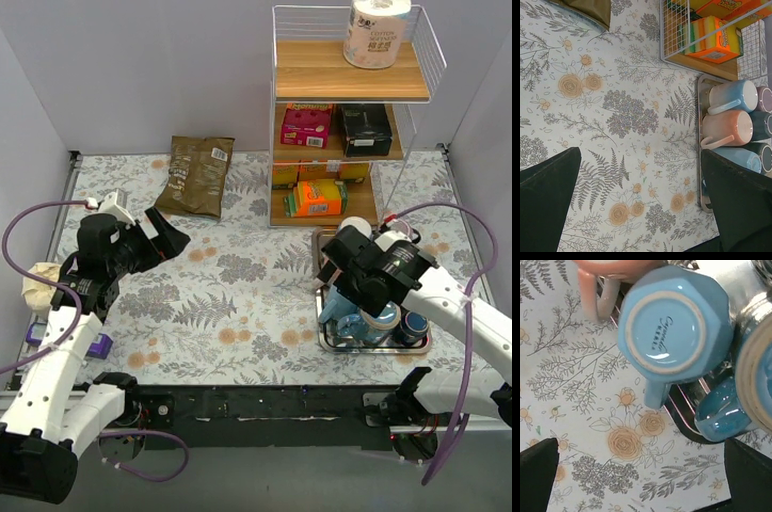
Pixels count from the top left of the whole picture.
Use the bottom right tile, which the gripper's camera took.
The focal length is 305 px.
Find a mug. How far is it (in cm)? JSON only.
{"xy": [674, 327], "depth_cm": 17.3}
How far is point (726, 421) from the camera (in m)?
0.199
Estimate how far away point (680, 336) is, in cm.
17.4
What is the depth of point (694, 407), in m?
0.302
